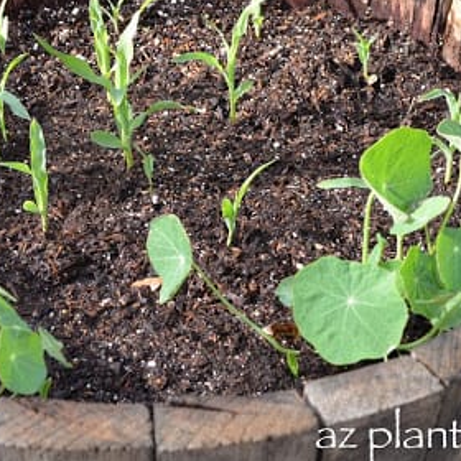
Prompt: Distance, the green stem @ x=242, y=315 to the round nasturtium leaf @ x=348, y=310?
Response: 7.5 cm

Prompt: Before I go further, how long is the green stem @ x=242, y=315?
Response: 8.0 cm

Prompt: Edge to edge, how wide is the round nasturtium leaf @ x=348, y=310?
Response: 6.5 cm

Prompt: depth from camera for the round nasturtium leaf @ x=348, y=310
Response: 81.8 cm

